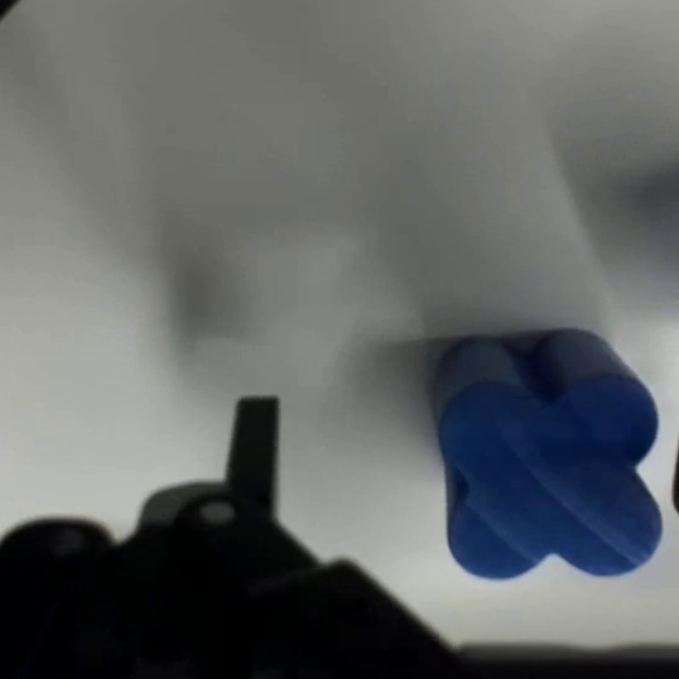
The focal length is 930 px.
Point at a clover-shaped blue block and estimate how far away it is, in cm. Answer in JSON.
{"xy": [550, 475], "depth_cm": 15.9}
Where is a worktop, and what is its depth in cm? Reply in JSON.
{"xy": [58, 386], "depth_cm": 21.2}
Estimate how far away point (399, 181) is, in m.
0.19
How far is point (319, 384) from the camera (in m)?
0.20
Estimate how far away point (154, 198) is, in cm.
20.0
